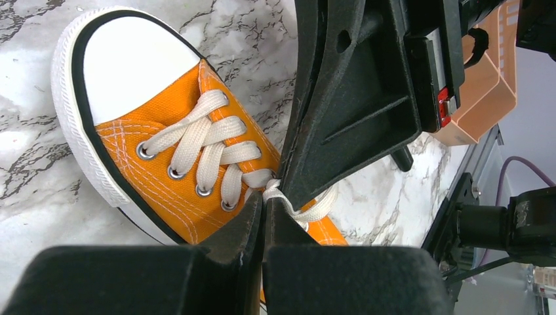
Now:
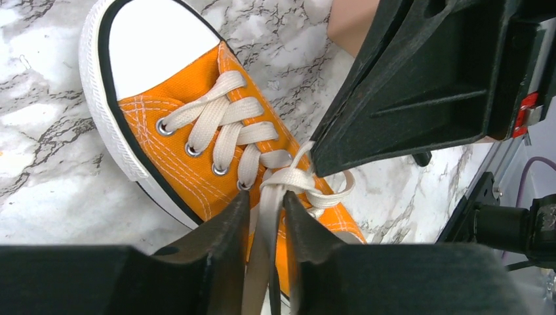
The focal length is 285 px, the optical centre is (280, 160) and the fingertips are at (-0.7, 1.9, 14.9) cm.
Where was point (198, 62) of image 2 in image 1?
[179, 82]
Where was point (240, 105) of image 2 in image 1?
[222, 125]
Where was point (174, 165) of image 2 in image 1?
[156, 189]
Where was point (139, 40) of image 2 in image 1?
[117, 62]
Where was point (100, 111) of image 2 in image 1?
[76, 138]
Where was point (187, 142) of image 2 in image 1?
[170, 165]
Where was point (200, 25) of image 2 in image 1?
[179, 44]
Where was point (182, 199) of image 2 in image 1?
[166, 223]
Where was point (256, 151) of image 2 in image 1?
[237, 171]
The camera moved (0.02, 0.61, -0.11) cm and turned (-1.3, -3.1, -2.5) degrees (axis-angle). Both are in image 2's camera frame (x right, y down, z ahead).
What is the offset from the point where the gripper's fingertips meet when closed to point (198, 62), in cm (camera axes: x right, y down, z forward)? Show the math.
Match in image 1: (179, 82)
Lens distortion: small, but the shift is too small to rely on once the turn is undone
Estimated depth ≈ 14.2 cm
Right of the camera = (x − centre x) × depth ÷ focal length = (198 − 280) × 14.2 ÷ 285 = -4.1 cm
Down from the camera = (y − centre y) × depth ÷ focal length = (62 − 160) × 14.2 ÷ 285 = -4.9 cm
From the fingertips = (right, down, depth) − fingertips = (-4.1, -4.9, 14.2) − (-0.7, 1.9, 14.9) = (-3.4, -6.8, -0.7) cm
If I closed now, would that point be between the fingertips? no
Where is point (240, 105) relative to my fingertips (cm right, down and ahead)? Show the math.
Match in image 1: (222, 125)
Lens distortion: small
Corrected for the turn = (222, 125) rotated by (1.3, 3.1, 2.5) degrees = (239, 117)
Parallax in y = 117 − 105 = 12 px
Pixels from centre = 117 − 160 = -43 px
Depth = (focal length × move down − pixels from centre × move ahead) ÷ parallax = (285 × 0.61 − (-43) × (-0.11)) ÷ 12 = (173.85 − 4.73) ÷ 12 = 169.12 ÷ 12 = 14.1 cm
Right of the camera = (x − centre x) × depth ÷ focal length = (240 − 280) × 14.1 ÷ 285 = -2.0 cm
Down from the camera = (y − centre y) × depth ÷ focal length = (105 − 160) × 14.1 ÷ 285 = -2.7 cm
From the fingertips = (right, down, depth) − fingertips = (-2.0, -2.7, 14.1) − (-0.7, 1.9, 14.9) = (-1.3, -4.6, -0.8) cm
If I closed now, would that point be between the fingertips? no
